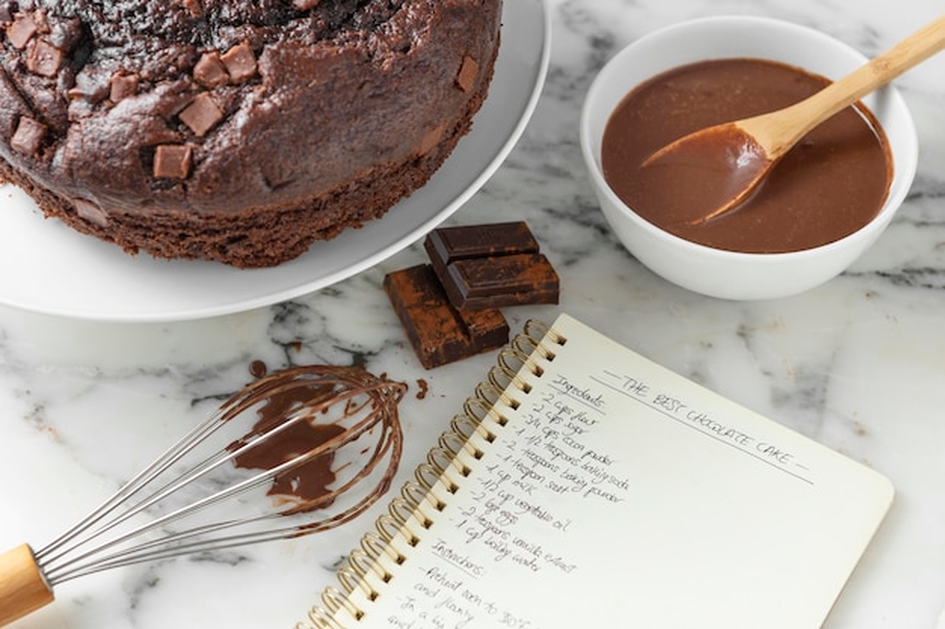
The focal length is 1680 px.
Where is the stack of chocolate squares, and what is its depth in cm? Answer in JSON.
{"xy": [470, 288], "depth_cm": 65.6}
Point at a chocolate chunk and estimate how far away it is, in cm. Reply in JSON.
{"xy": [492, 266], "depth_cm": 66.5}
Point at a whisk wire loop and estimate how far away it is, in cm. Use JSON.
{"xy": [302, 406], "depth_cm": 65.1}
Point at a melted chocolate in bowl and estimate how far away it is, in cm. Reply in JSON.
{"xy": [788, 192], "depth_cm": 66.3}
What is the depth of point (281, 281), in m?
0.620
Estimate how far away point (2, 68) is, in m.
0.581
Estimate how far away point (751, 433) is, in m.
0.645
